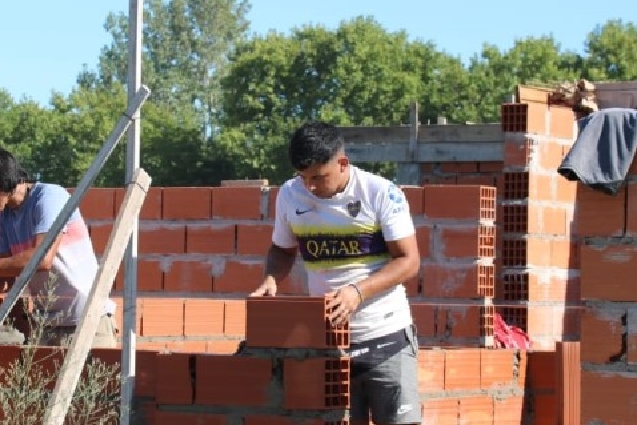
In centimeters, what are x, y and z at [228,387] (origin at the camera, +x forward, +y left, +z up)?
(583, 34, -65)

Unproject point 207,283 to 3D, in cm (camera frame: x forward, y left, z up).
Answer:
(1016, 73, -46)

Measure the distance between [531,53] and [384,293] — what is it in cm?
4344

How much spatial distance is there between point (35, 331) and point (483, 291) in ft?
12.1

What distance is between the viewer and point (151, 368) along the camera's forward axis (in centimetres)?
631

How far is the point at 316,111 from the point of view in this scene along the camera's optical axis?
49.3m

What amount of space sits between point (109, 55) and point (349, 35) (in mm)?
28661

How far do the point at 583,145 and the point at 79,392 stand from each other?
2.49 m

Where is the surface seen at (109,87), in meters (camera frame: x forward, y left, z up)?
(73.10, 9.83, 5.91)

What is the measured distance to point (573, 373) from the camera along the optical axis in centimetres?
714

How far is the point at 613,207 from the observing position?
5141 mm

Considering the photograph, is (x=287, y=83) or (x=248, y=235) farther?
(x=287, y=83)

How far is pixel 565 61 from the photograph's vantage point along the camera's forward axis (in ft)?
158

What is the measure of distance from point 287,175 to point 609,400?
42274 millimetres

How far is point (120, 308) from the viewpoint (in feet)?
28.8

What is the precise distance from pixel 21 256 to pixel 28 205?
0.24 m

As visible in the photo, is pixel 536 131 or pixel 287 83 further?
pixel 287 83

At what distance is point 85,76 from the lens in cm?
7639

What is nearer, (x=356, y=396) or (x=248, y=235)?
(x=356, y=396)

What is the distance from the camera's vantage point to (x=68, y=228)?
692 centimetres

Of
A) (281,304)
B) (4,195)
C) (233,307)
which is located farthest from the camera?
(233,307)

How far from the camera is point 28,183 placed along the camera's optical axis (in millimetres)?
7086

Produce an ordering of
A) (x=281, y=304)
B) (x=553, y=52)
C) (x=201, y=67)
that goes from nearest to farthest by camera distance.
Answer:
1. (x=281, y=304)
2. (x=553, y=52)
3. (x=201, y=67)
